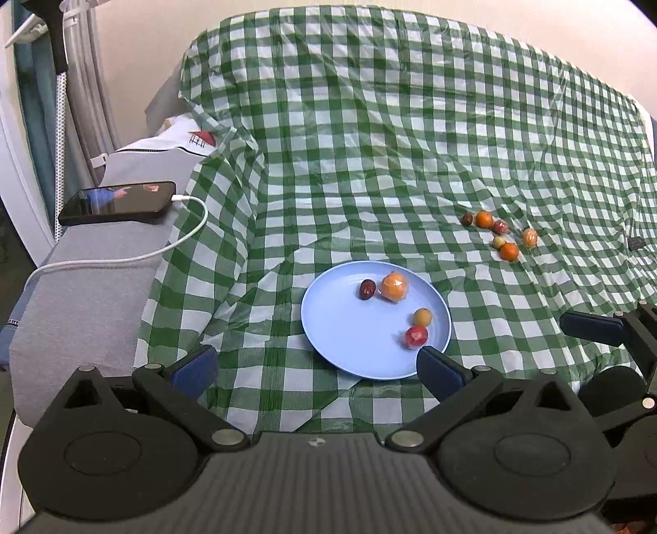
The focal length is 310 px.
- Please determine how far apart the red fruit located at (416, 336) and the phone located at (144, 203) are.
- 36.7 centimeters
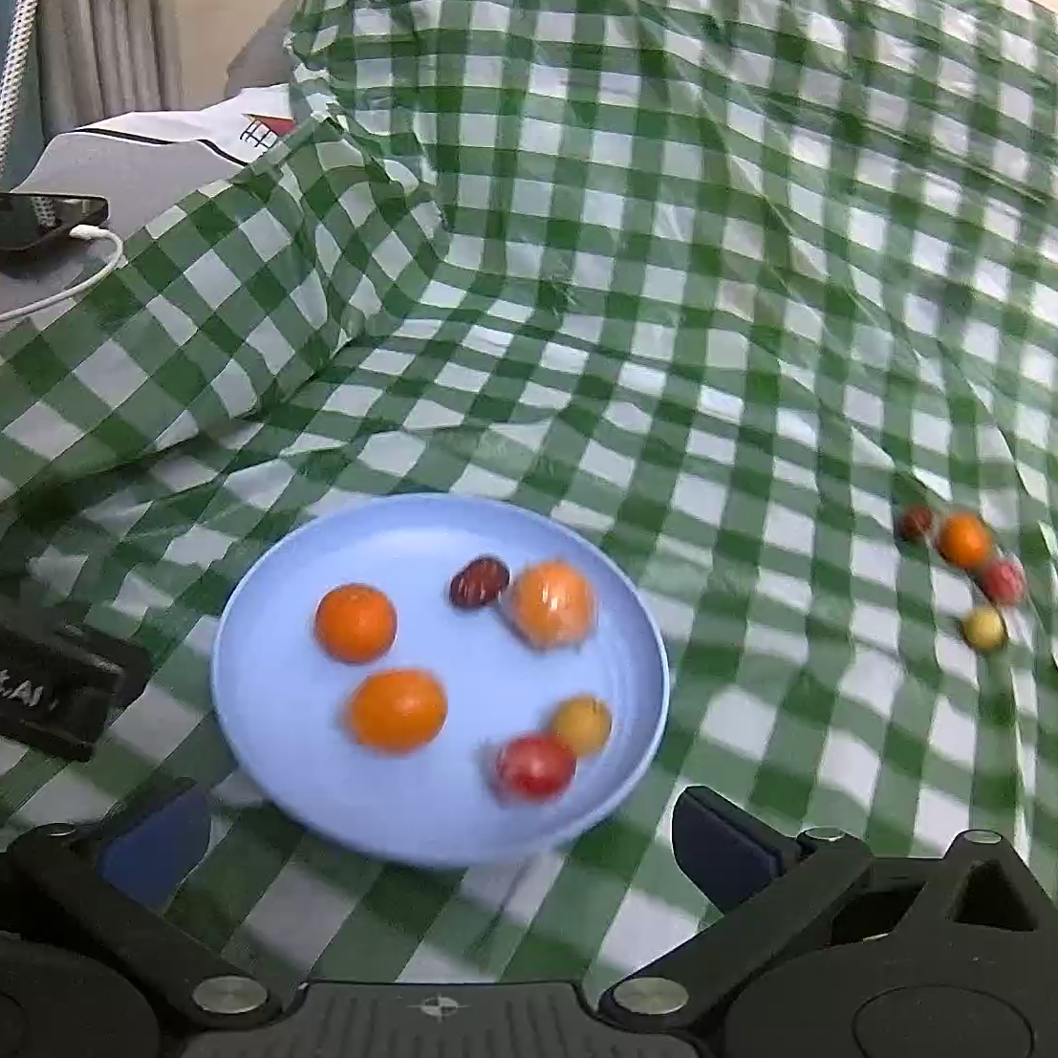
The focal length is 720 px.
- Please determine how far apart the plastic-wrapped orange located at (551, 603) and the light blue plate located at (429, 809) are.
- 10.8 centimeters
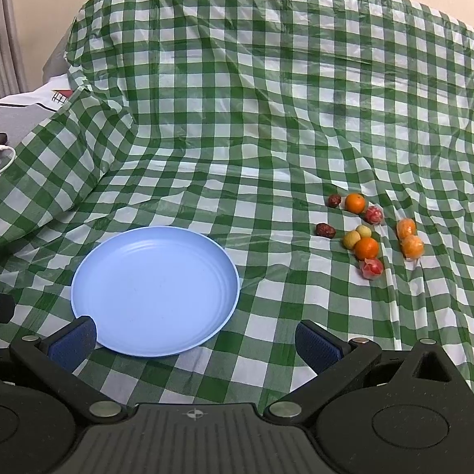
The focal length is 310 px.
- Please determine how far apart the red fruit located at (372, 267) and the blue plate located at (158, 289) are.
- 28.6 centimeters
